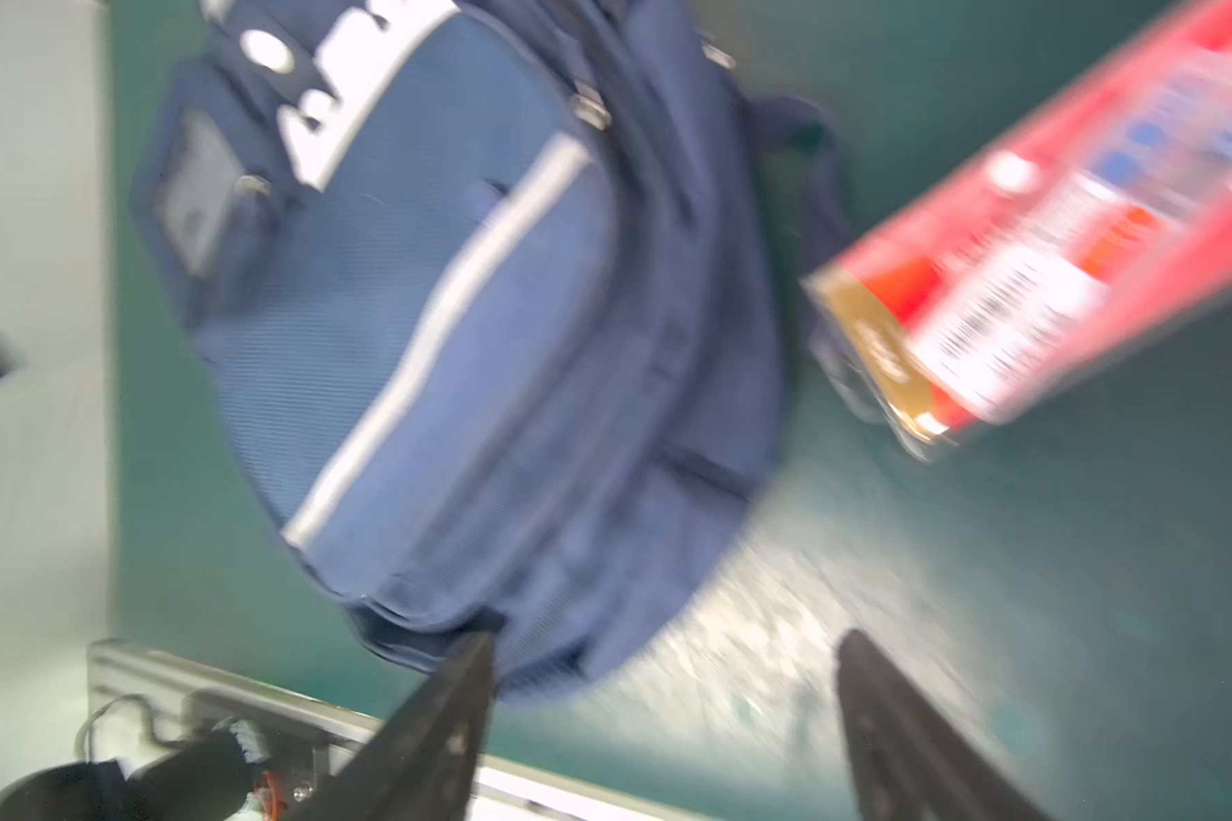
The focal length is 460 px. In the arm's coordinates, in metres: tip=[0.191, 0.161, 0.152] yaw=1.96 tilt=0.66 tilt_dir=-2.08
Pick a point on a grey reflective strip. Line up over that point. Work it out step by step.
Grey reflective strip: pixel (565, 155)
Spot straight below the gripper: (779, 518)
Error right in the picture ~ -0.054 m
Error up in the picture ~ 0.131 m
Picture right, in the arm's axes = (cos(yaw), sin(yaw)) = (cos(1.96), sin(1.96)) = (-0.379, 0.925)
Picture up, in the arm's axes = (-sin(yaw), cos(yaw)) = (-0.925, -0.379)
Move = error right * picture right + error up * picture up = -0.054 * (-0.379, 0.925) + 0.131 * (-0.925, -0.379) = (-0.101, -0.100) m
Goal = tip + move = (0.191, 0.161) + (-0.101, -0.100) = (0.090, 0.061) m
Length of the move = sqrt((-0.101)**2 + (-0.100)**2) = 0.142 m
Already lined up (within 0.02 m)? 0.142 >= 0.02, so no
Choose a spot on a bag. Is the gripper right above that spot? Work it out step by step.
Bag: pixel (446, 212)
Spot straight below the gripper: (779, 518)
Error right in the picture ~ -0.110 m
Error up in the picture ~ 0.122 m
Picture right, in the arm's axes = (cos(yaw), sin(yaw)) = (cos(1.96), sin(1.96)) = (-0.379, 0.925)
Picture up, in the arm's axes = (-sin(yaw), cos(yaw)) = (-0.925, -0.379)
Move = error right * picture right + error up * picture up = -0.110 * (-0.379, 0.925) + 0.122 * (-0.925, -0.379) = (-0.071, -0.148) m
Goal = tip + move = (0.191, 0.161) + (-0.071, -0.148) = (0.120, 0.013) m
Length of the move = sqrt((-0.071)**2 + (-0.148)**2) = 0.164 m
Lined up (within 0.02 m)? 0.164 >= 0.02, so no
